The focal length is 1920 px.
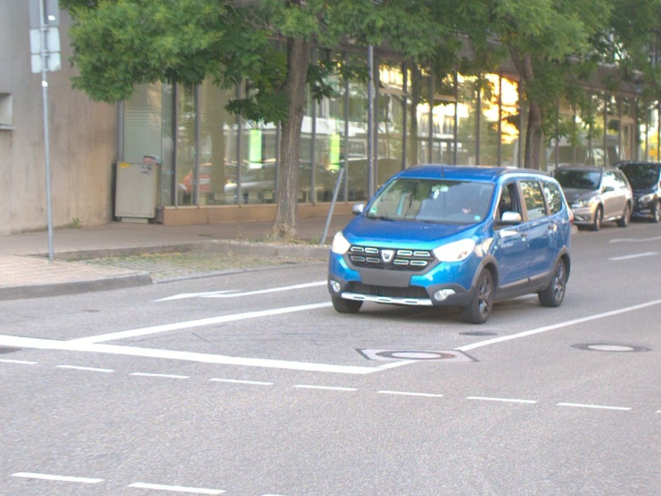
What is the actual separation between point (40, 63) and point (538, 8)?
7.83 metres

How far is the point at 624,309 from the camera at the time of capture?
81.0 feet

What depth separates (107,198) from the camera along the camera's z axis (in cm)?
3369

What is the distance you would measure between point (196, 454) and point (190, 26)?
51.9 feet

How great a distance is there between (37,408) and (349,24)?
49.4ft

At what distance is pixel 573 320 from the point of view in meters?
22.7

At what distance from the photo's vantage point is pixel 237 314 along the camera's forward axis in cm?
2153

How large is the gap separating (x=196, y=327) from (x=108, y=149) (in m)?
14.2

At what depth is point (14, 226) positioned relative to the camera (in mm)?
29068

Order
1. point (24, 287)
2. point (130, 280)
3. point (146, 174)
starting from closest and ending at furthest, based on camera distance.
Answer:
point (24, 287)
point (130, 280)
point (146, 174)

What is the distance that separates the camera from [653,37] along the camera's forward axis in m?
45.2

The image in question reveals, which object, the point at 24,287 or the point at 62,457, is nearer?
the point at 62,457

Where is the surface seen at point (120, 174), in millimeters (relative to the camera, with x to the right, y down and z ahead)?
(-3792, -1323, 34627)

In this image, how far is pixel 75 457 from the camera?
1118 cm

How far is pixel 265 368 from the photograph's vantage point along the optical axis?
16.5 m

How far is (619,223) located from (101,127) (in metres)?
16.4

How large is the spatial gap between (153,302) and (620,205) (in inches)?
947

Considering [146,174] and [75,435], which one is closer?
[75,435]

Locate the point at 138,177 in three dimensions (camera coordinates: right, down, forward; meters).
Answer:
(-3.57, -1.29, 35.50)

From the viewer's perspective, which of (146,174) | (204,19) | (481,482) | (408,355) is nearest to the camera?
(481,482)

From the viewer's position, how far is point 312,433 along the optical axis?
41.1ft

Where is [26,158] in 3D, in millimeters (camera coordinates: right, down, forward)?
(-4685, -1361, 29451)

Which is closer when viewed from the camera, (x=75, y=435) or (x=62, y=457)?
(x=62, y=457)
